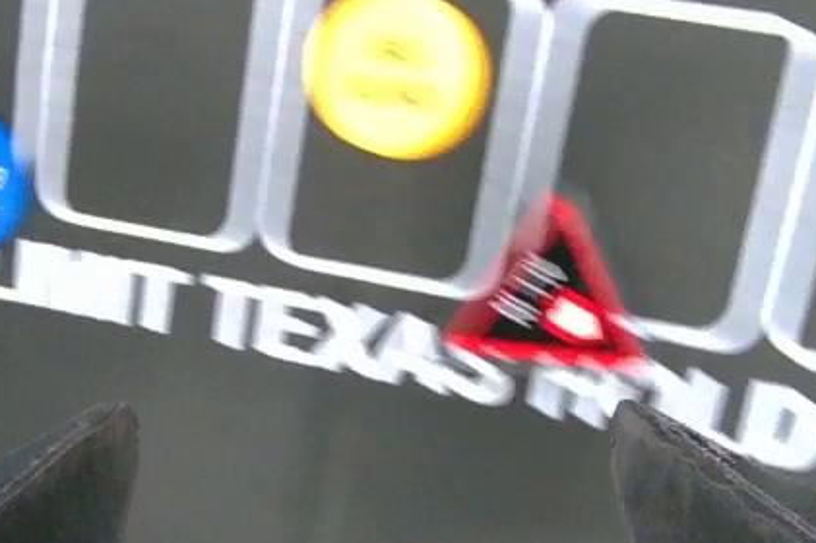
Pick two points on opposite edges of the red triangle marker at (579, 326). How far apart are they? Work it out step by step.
True size ≈ 4.8 cm
Endpoints: (502, 268), (630, 365)
Apparent size = √((630 − 502)² + (365 − 268)²) = 161 px
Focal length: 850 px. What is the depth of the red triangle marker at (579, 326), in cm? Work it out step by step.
Distance = focal length × true size ÷ apparent size = 850 × 4.8 ÷ 161 = 25.3 cm
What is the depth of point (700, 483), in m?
0.11
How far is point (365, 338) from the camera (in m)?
0.27
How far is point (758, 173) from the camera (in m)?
0.24
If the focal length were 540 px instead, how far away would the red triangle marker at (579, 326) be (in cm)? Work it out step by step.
Distance = focal length × true size ÷ apparent size = 540 × 4.8 ÷ 161 = 16.1 cm
